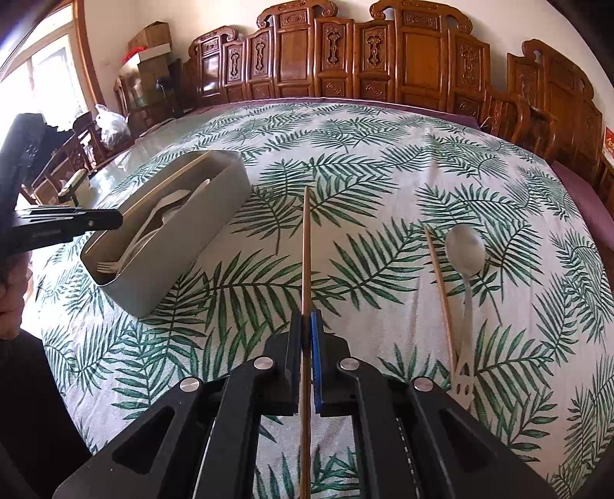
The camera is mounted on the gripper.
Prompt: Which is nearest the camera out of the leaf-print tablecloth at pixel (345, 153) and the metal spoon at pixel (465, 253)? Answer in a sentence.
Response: From the camera's viewpoint, the closer of the leaf-print tablecloth at pixel (345, 153) and the metal spoon at pixel (465, 253) is the metal spoon.

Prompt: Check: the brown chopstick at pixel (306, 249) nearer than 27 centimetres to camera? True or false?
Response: true

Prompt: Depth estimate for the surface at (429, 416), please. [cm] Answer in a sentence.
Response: In this image, the depth of the surface at (429, 416) is roughly 5.1 centimetres.

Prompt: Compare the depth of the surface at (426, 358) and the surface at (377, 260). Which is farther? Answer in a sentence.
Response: Between the surface at (426, 358) and the surface at (377, 260), the more distant from the lens is the surface at (377, 260).

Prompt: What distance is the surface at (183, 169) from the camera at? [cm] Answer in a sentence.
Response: Judging by eye, the surface at (183, 169) is 26.5 centimetres from the camera.

